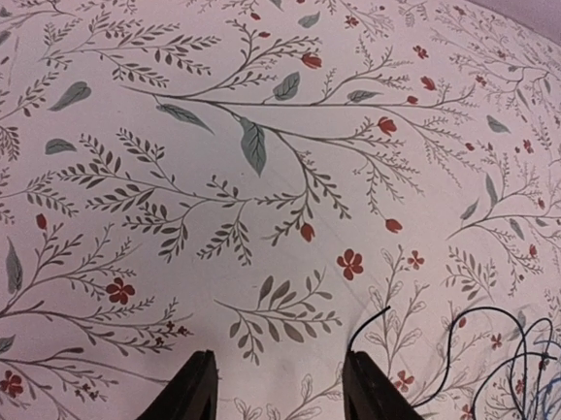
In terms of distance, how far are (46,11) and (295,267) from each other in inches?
11.62

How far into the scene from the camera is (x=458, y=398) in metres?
0.17

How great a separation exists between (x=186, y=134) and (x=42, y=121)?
102 mm

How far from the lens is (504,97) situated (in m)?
0.28

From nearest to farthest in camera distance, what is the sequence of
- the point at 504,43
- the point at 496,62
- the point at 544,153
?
the point at 544,153
the point at 496,62
the point at 504,43

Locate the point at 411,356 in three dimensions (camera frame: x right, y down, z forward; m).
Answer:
(0.078, 0.088, 0.175)

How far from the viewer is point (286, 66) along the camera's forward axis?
0.22 meters

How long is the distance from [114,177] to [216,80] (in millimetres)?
94

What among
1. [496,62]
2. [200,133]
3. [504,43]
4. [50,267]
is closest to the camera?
[50,267]

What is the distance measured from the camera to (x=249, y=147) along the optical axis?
19.6 cm

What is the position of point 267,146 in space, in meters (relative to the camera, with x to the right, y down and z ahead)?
(-0.008, -0.038, 0.199)

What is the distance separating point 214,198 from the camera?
7.17 inches

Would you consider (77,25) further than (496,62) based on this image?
No

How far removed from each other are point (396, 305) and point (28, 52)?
32.0cm

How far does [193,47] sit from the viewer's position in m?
0.21

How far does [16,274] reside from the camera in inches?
5.65

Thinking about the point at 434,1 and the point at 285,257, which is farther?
the point at 434,1

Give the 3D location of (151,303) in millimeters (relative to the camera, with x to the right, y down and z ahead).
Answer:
(-66, 48, 158)

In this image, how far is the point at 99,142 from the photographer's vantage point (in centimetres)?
17.8

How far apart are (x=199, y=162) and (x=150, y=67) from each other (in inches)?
3.28

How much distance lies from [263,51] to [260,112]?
56 mm

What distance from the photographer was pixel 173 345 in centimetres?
15.3

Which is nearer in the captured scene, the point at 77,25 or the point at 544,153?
the point at 77,25
